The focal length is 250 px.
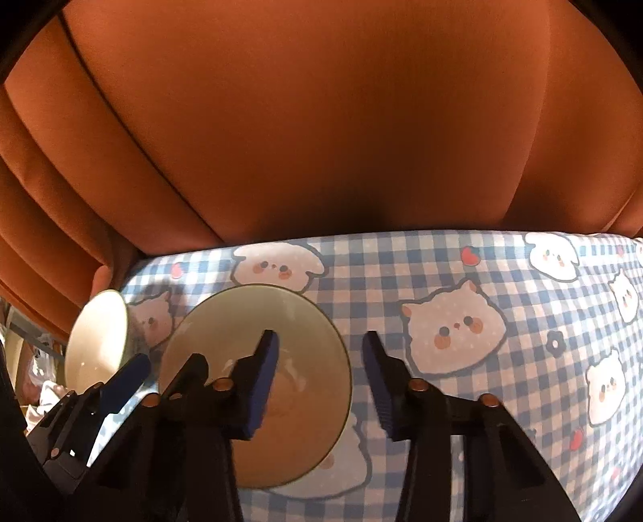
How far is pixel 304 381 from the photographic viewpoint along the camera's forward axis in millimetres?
150

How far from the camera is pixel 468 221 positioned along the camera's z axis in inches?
9.34

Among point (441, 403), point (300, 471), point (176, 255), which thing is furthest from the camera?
point (176, 255)

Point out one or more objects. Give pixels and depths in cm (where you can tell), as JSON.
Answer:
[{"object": "larger bowl", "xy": [241, 333], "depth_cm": 16.3}, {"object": "small bowl", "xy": [97, 341]}]

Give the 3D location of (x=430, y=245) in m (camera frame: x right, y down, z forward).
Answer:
(0.113, -0.031, 0.234)

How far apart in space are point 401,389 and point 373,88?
0.566ft

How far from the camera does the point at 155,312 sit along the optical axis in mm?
247

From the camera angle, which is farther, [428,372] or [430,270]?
[430,270]

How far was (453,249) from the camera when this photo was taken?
22.8cm

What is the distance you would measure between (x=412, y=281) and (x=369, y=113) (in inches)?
5.92

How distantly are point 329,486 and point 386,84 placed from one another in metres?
0.287

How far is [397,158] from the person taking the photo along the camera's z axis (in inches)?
7.11

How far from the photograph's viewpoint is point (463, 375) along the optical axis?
6.49 inches

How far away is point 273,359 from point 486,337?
18.3 cm

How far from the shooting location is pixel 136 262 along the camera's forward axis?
29.9cm

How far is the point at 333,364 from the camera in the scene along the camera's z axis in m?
0.128

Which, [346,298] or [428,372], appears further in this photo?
[346,298]

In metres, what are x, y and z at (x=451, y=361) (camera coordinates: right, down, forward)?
(0.108, 0.071, 0.173)
